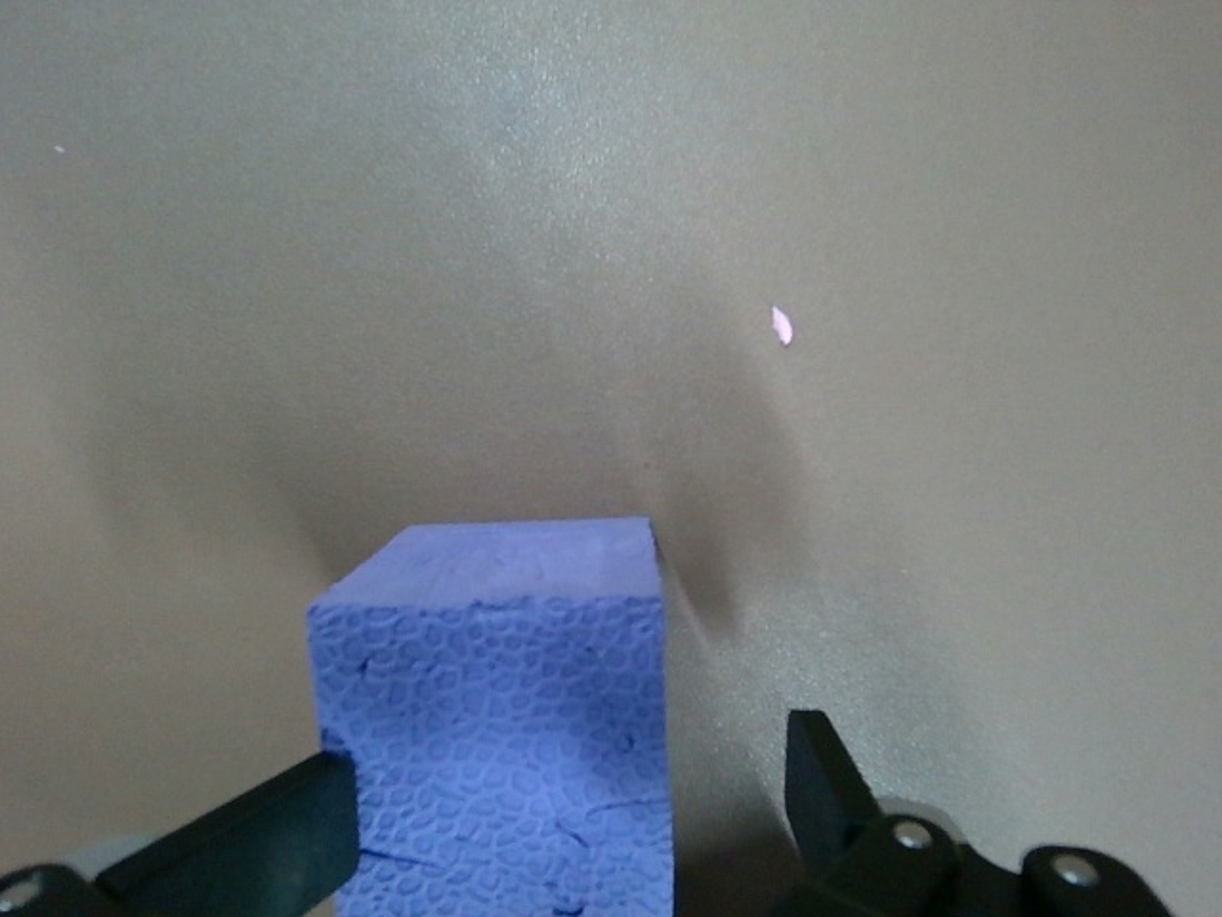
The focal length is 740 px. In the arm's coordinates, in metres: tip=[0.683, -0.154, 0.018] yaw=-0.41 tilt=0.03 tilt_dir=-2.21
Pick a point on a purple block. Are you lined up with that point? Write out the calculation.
Purple block: at (508, 717)
Where the gripper would land: (570, 746)
Offset right in the picture ~ -0.007 m
Offset up in the picture ~ 0.026 m
Picture right, in the arm's axes = (cos(yaw), sin(yaw)) = (cos(-0.41), sin(-0.41)) = (0.917, -0.399)
Picture up, in the arm's axes = (-sin(yaw), cos(yaw)) = (0.399, 0.917)
Move = offset right * picture right + offset up * picture up = -0.007 * (0.917, -0.399) + 0.026 * (0.399, 0.917) = (0.004, 0.027) m
New position = tip + move = (0.683, -0.154) + (0.004, 0.027) = (0.687, -0.127) m
Distance to move = sqrt(0.004**2 + 0.027**2) = 0.027 m
Lined up (within 0.02 m)? 0.027 >= 0.02, so no
